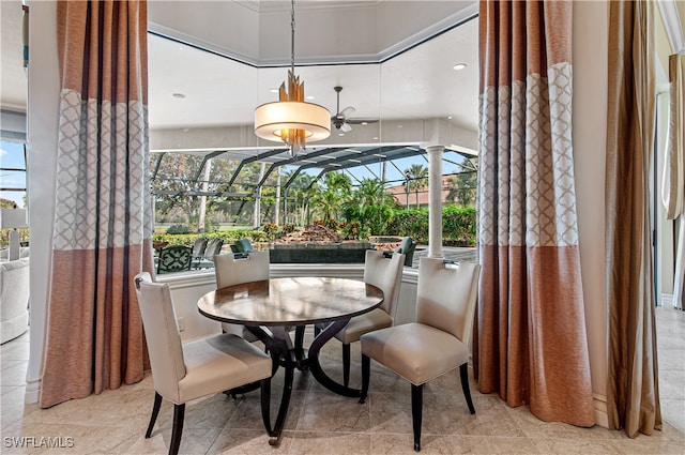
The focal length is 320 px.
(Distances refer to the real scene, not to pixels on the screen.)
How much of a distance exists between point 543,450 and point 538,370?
1.44 ft

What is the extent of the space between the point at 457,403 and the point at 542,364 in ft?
2.04

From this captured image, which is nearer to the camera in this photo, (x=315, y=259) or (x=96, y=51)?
(x=96, y=51)

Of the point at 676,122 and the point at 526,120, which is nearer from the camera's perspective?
the point at 526,120

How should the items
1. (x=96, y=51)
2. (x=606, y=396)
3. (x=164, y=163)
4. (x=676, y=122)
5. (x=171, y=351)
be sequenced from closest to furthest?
1. (x=171, y=351)
2. (x=606, y=396)
3. (x=96, y=51)
4. (x=164, y=163)
5. (x=676, y=122)

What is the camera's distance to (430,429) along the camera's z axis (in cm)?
195

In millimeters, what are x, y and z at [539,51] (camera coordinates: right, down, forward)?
(1275, -1133, 2070)

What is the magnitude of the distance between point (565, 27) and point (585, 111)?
21.0 inches

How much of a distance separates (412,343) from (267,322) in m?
0.91

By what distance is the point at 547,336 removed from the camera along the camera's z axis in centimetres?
204

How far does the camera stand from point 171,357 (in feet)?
5.25

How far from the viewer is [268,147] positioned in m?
3.78

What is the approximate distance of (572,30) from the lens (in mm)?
2035

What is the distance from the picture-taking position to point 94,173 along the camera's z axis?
7.68 feet

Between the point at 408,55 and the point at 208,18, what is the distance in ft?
6.84

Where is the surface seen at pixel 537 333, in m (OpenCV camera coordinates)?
(1.24, 0.67, 2.04)

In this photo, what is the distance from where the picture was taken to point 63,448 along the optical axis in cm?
180

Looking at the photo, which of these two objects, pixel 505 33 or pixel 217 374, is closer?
pixel 217 374

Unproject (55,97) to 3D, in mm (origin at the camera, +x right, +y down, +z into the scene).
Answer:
(-2056, -927, 2295)

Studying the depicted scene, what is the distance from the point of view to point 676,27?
364 centimetres

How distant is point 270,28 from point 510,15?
2.51 meters

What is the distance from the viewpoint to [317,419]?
81.0 inches

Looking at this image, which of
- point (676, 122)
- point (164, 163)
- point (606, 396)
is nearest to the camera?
point (606, 396)
